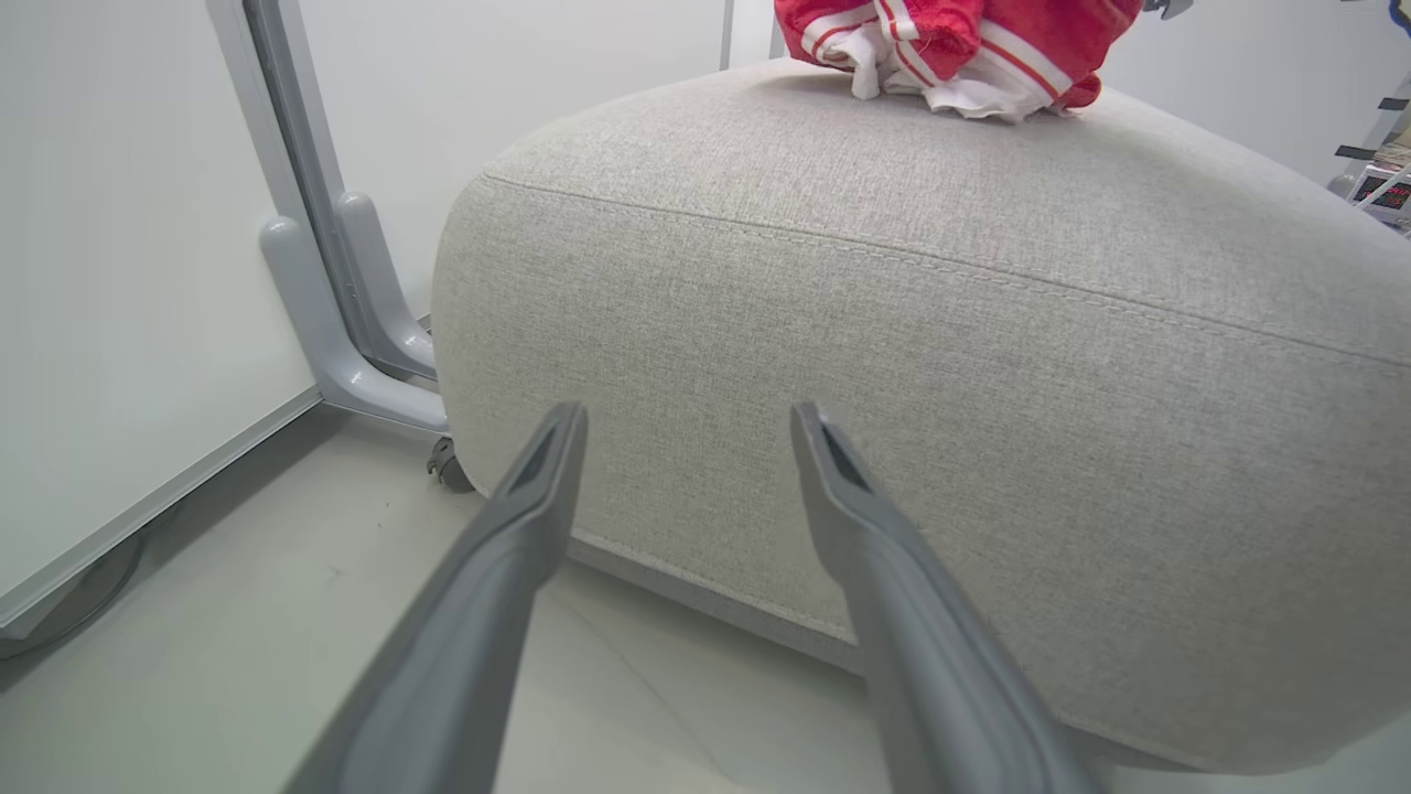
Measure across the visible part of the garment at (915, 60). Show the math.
Real size ≈ 16.4 cm
Endpoints: (803, 60), (1102, 60)
Apparent size = 1102 − 803 = 299 px
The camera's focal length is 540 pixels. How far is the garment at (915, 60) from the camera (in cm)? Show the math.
Depth = focal length × real size / apparent size = 540 × 16.4 / 299 = 29.6 cm
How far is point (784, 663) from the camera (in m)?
0.42
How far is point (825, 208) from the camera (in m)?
0.24
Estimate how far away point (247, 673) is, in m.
0.38
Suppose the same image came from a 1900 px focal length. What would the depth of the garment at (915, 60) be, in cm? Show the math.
Depth = focal length × real size / apparent size = 1900 × 16.4 / 299 = 104.2 cm
